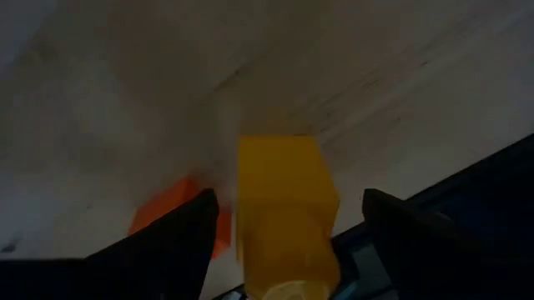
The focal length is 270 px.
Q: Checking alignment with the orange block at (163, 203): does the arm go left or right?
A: Left!
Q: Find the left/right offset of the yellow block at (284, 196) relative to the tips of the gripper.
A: Close to 0.5 cm to the left.
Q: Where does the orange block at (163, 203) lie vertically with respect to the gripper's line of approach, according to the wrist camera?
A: Move 0.6 cm down.
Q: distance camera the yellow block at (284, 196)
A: Approximately 8.2 cm.
